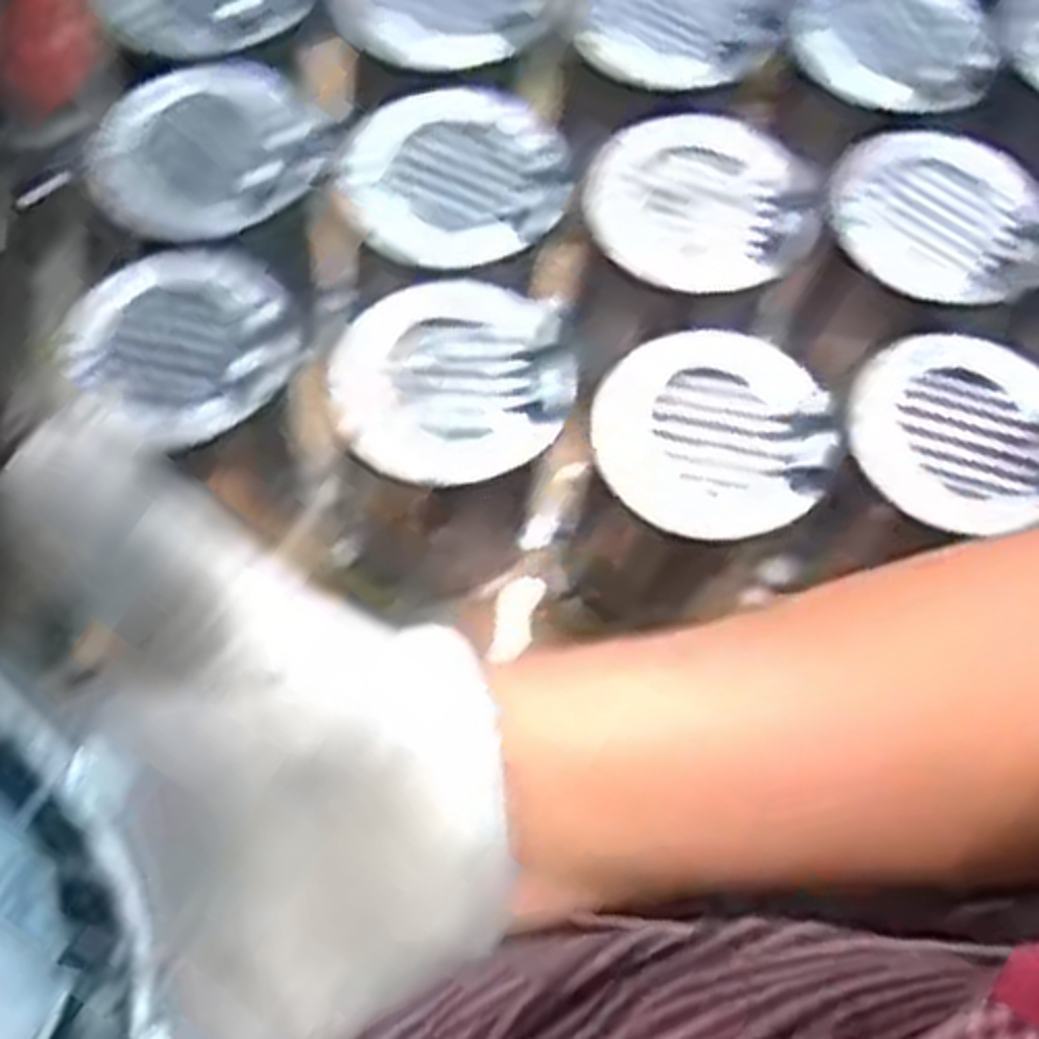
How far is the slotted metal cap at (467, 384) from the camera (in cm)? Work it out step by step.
Edges: (326, 380), (577, 380)
True span ≈ 9.9 cm
Span in the image = 577 - 326 = 251 px
Focal length ≈ 1630 px
Distance from the camera = focal length · true span / span in the image = 1630 · 9.9 / 251 = 64.3 cm
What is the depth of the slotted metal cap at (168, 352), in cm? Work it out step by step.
Edges: (119, 426), (271, 273)
True span ≈ 8.6 cm
Span in the image = √((271 - 119)² + (426 - 273)²) = 216 px
Distance from the camera = focal length · true span / span in the image = 1630 · 8.6 / 216 = 64.9 cm
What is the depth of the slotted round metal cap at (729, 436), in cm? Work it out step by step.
Edges: (589, 436), (838, 436)
True span ≈ 9.8 cm
Span in the image = 838 - 589 = 249 px
Distance from the camera = focal length · true span / span in the image = 1630 · 9.8 / 249 = 64.2 cm
